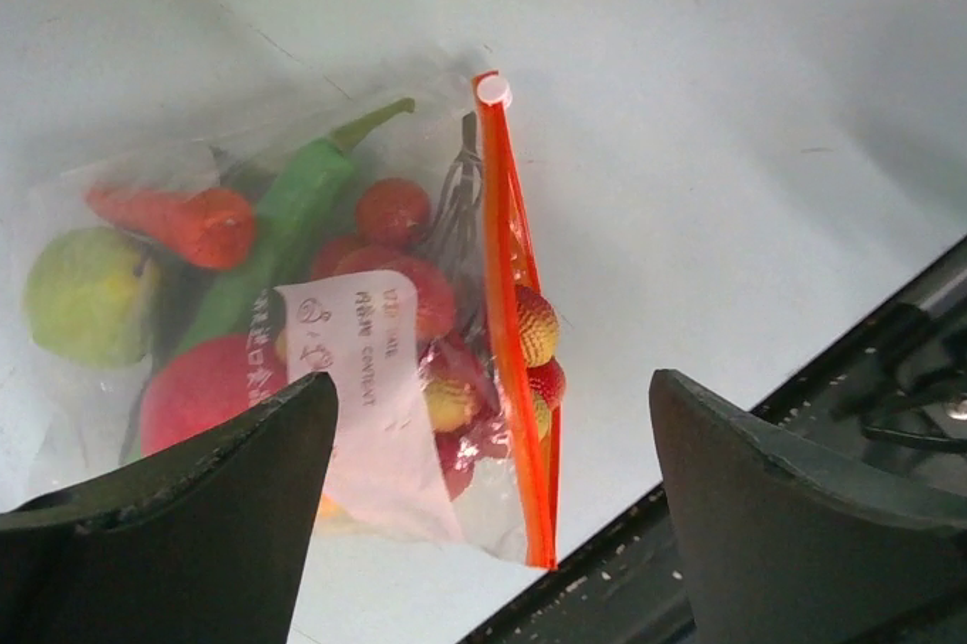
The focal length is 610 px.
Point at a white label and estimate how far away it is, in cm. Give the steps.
Position in the image: (352, 312)
Edges: (340, 277), (389, 529)
Size in the image = √((389 - 340)² + (529 - 277)²) = 257 px
Physical size ≈ 10.2 cm
Depth = focal length × physical size / size in the image = 610 × 10.2 / 257 = 24.2 cm
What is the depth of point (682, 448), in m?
0.124
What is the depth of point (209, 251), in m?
0.281
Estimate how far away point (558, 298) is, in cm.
32.4
